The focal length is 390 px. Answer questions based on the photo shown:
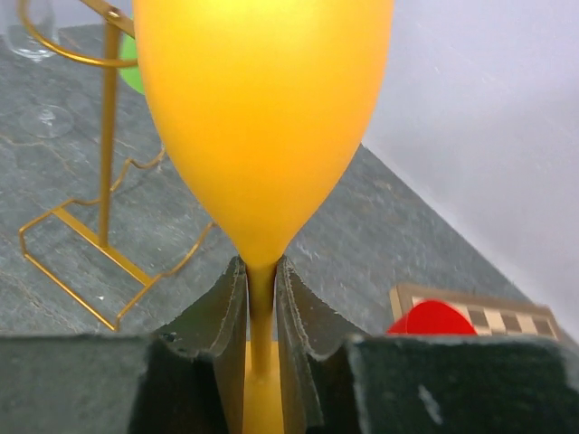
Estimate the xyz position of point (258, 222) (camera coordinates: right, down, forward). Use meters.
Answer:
(-0.010, 0.002, 0.117)

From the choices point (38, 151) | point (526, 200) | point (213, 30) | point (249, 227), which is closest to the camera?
point (213, 30)

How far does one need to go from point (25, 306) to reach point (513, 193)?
73.3 centimetres

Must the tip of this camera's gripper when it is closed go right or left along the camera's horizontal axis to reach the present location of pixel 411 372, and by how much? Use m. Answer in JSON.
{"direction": "right", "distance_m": 0.020}

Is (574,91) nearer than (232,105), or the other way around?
(232,105)

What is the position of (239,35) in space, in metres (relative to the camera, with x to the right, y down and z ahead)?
(-0.011, -0.040, 0.086)

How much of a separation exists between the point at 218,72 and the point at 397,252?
2.005 ft

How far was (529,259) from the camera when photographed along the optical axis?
0.702 metres

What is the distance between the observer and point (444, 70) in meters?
0.670

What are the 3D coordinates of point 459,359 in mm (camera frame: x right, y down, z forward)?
(14, 12, 33)

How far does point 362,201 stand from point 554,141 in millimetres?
298

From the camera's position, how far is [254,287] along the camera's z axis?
0.430ft

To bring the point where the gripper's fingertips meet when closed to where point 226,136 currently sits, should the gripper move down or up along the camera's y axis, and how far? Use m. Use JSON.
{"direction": "up", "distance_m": 0.038}

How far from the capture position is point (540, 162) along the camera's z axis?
24.79 inches

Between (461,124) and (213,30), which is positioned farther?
(461,124)

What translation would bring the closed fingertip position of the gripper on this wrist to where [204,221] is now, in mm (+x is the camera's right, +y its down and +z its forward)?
(-115, -10, 417)

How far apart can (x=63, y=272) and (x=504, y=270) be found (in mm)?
713

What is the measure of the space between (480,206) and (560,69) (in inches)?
9.73

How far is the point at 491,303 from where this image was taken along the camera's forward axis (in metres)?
0.631

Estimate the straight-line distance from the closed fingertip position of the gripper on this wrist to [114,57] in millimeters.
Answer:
188

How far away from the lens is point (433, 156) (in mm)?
744

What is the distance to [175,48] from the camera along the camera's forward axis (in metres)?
0.091

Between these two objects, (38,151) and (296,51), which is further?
(38,151)

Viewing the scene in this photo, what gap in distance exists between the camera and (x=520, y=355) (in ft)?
0.109

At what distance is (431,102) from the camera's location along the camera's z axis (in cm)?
70.6

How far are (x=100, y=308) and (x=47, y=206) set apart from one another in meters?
0.165

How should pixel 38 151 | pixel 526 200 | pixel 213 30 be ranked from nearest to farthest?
1. pixel 213 30
2. pixel 38 151
3. pixel 526 200
